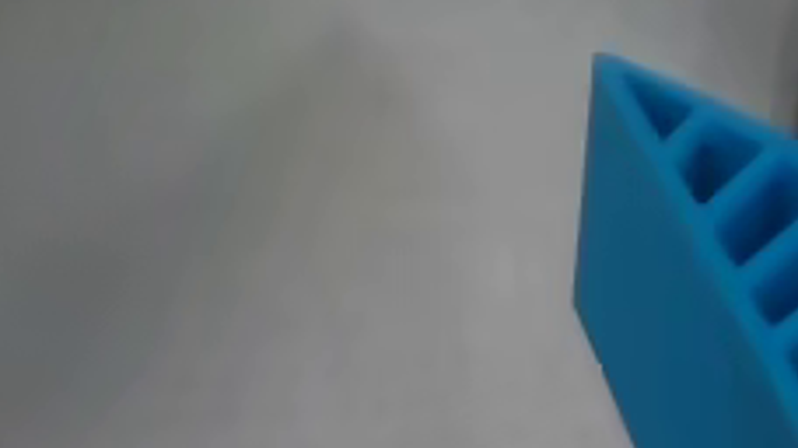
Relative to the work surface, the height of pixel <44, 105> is 0.0 centimetres.
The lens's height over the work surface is 23.6 centimetres.
